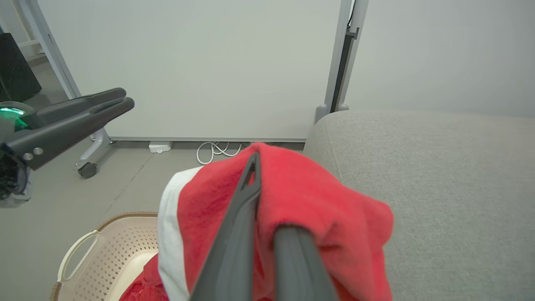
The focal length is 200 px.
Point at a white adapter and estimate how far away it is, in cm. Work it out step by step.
Pixel: (160, 146)
Opposite edges: (149, 147), (171, 147)
Apparent size = 171 - 149 = 22 px
True size ≈ 9.6 cm
Depth = focal length × true size / apparent size = 200 × 9.6 / 22 = 87.3 cm
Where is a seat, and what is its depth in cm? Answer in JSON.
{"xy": [439, 175], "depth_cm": 29.0}
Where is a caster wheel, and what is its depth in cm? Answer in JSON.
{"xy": [87, 169], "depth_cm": 79.1}
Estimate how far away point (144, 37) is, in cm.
65.3
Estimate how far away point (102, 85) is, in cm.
75.7
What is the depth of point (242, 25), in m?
0.624
